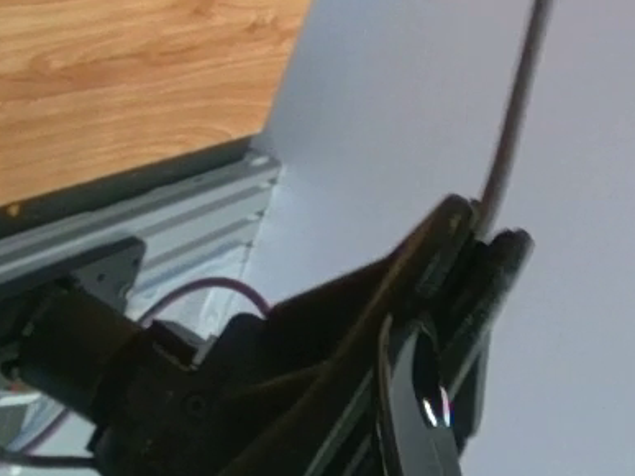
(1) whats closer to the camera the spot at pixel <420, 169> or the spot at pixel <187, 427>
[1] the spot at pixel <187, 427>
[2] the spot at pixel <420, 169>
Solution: 1
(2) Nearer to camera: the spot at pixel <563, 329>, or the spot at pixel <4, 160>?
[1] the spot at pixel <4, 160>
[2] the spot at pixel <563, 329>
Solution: 1
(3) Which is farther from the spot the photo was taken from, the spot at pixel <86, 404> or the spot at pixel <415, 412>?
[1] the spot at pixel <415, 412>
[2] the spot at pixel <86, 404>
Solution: 2
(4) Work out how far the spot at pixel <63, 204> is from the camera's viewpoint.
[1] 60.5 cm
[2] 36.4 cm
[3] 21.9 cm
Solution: 1
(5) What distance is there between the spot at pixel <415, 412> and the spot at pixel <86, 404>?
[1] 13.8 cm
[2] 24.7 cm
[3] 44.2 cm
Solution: 3
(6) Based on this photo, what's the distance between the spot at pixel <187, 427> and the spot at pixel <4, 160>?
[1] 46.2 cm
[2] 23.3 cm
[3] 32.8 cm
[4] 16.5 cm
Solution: 3
